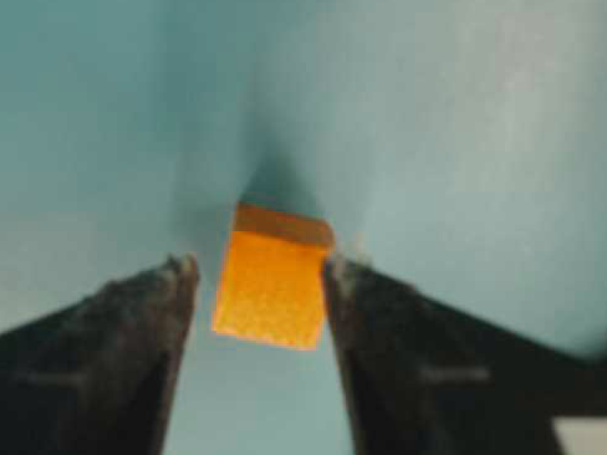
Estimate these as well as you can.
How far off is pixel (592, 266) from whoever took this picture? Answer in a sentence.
Pixel (592, 266) appears at a camera distance of 8.2 in.

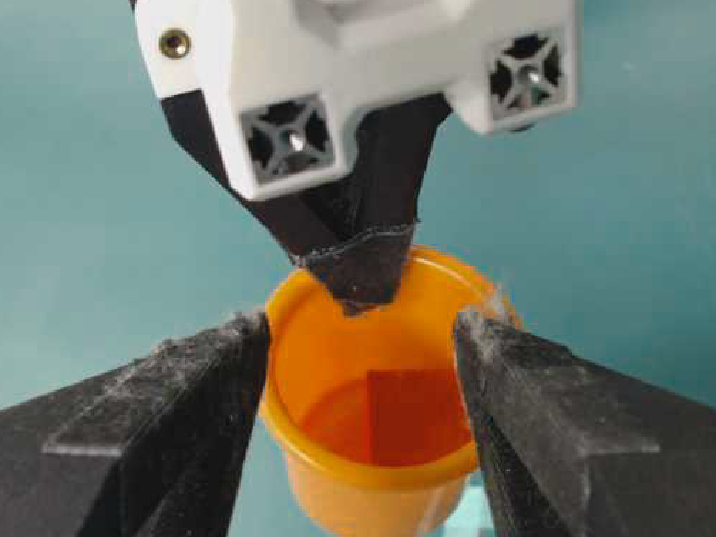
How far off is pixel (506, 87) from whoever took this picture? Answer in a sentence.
Pixel (506, 87) appears at a camera distance of 4.0 in.

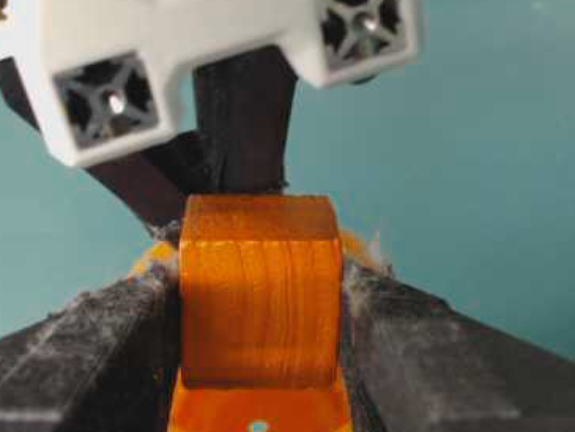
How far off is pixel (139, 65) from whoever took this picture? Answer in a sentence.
Pixel (139, 65) appears at a camera distance of 4.0 in.

